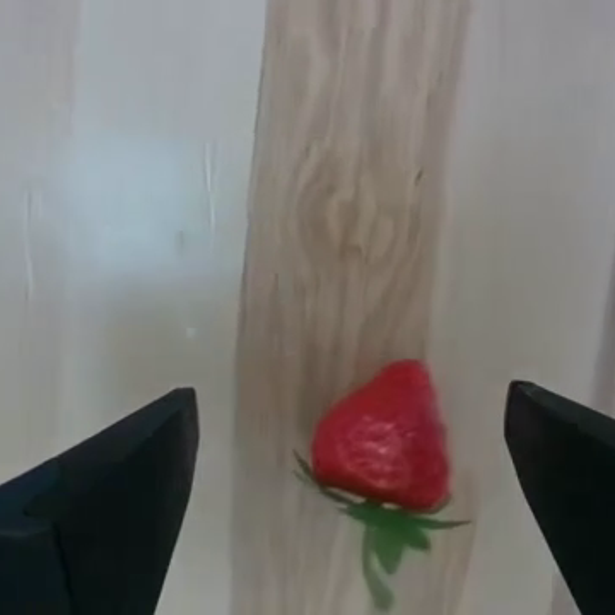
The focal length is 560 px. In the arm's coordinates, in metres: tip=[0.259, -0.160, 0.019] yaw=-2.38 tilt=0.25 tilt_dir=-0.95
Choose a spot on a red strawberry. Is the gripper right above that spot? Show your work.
Red strawberry: at (381, 434)
Going straight down, the gripper lands at: (335, 380)
Error right in the image ≈ 0.009 m
Error up in the image ≈ -0.008 m
Image right, in the arm's axes = (cos(yaw), sin(yaw)) = (cos(-2.38), sin(-2.38)) = (-0.724, -0.690)
Image up, in the arm's axes = (-sin(yaw), cos(yaw)) = (0.690, -0.724)
Move = error right × image right + error up × image up = 0.009 × (-0.724, -0.690) + (-0.008) × (0.690, -0.724) = (-0.012, 0.000) m
Goal = tip + move = (0.259, -0.160) + (-0.012, 0.000) = (0.247, -0.160) m
Distance to move = √((-0.012)² + 0.000²) = 0.012 m
Lined up (within 0.02 m)? 0.012 < 0.02, so yes
